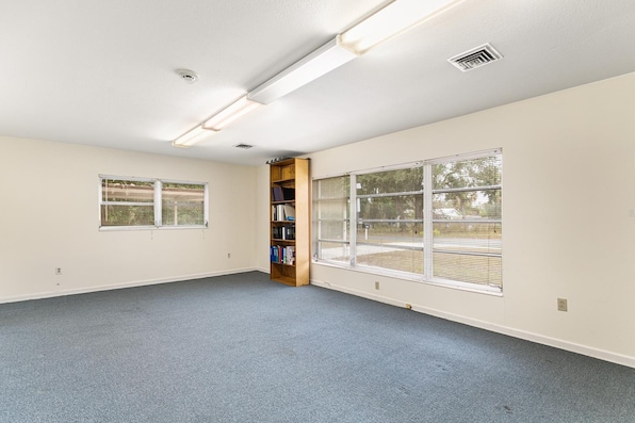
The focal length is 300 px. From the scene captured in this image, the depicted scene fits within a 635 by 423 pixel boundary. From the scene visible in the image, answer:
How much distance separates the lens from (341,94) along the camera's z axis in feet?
9.92

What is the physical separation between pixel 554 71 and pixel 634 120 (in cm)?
83

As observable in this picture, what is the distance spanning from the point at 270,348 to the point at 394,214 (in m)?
2.63

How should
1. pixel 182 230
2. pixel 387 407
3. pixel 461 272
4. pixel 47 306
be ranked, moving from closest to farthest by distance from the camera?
pixel 387 407 < pixel 461 272 < pixel 47 306 < pixel 182 230

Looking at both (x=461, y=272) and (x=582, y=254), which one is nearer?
(x=582, y=254)

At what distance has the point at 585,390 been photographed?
2.20 m

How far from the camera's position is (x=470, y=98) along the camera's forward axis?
10.2ft

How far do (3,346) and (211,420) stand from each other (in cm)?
271

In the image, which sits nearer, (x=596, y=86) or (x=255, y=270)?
(x=596, y=86)

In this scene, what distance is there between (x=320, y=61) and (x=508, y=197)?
253 centimetres

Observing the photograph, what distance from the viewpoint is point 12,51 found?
2.27 metres

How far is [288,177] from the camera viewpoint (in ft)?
20.7

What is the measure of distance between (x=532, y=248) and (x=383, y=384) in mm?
2120

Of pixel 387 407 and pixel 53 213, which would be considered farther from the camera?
pixel 53 213

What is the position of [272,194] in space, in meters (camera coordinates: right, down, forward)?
(-0.93, -0.35, 6.36)

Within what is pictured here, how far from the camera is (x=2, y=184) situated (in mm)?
4745

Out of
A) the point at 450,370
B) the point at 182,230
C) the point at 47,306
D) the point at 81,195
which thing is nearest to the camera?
the point at 450,370

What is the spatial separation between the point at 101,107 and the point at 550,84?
459 centimetres

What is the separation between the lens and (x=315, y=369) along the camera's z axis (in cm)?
259

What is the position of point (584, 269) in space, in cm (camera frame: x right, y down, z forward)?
(250, 54, 277)

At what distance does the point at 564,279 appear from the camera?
289 centimetres

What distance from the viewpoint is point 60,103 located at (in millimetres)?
3344

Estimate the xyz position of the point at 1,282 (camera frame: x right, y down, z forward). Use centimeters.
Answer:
(-475, 108, 472)
